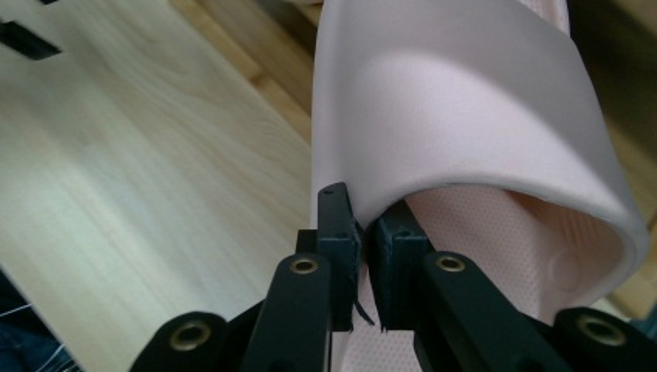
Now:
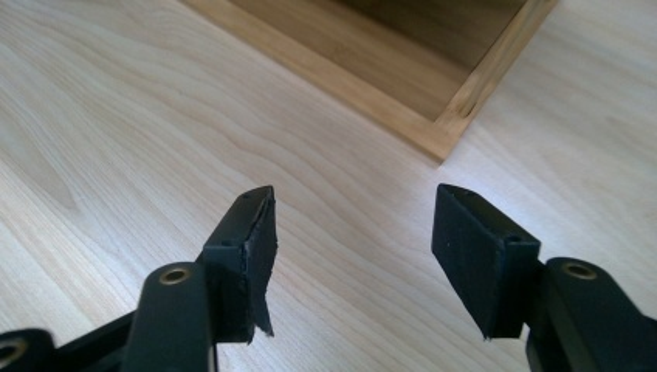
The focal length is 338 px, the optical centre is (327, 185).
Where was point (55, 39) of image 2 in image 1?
[179, 132]
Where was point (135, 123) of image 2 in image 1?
[246, 223]
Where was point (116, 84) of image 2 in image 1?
[231, 185]
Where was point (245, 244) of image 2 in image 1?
on the gripper
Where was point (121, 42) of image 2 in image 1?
[234, 146]
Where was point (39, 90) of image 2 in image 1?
[168, 179]
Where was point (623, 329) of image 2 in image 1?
on the gripper
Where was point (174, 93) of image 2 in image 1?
[276, 202]
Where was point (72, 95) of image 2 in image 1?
[195, 188]
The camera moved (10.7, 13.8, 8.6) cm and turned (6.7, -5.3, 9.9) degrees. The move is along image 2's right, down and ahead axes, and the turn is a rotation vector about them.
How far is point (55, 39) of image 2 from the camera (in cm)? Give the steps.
In image 1: (179, 132)
Lens distortion: small
With the camera's turn undone = (179, 132) rotated by (-6.7, 5.3, -9.9) degrees = (212, 195)
Disparity in x = 212 - 55 = 157 px
Pixels from centre = 212 - 327 = -115 px
Depth = (focal length * move right - pixels from centre * move ahead) / disparity = (338 * 10.7 - (-115) * 8.6) / 157 = (3616.6 - (-989)) / 157 = 4605.6 / 157 = 29.3 cm
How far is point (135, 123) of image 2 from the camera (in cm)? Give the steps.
In image 1: (246, 223)
Lens distortion: small
With the camera's turn undone = (246, 223) rotated by (-6.7, 5.3, -9.9) degrees = (288, 273)
Disparity in x = 288 - 135 = 153 px
Pixels from centre = 288 - 327 = -39 px
Depth = (focal length * move right - pixels from centre * move ahead) / disparity = (338 * 10.7 - (-39) * 8.6) / 153 = (3616.6 - (-335.4)) / 153 = 3952 / 153 = 25.8 cm
